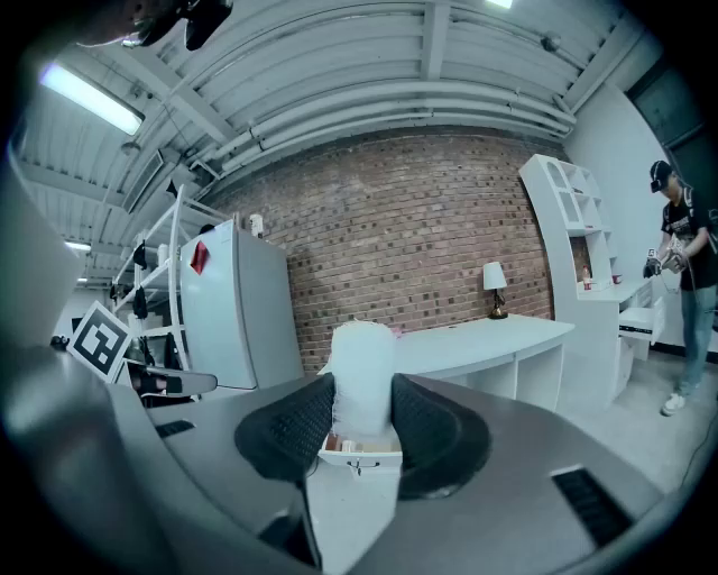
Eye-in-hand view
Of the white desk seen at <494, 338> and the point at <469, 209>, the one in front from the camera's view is the white desk seen at <494, 338>.
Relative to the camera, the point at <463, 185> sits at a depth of one hundred twenty-one centimetres.
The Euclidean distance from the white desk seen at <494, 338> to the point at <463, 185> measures one hundred twenty-seven centimetres.
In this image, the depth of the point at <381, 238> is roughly one hundred twenty-eight centimetres.
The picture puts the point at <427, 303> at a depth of one hundred twenty centimetres.
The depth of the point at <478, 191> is one hundred nineteen centimetres.
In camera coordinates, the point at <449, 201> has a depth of one hundred twenty-two centimetres.
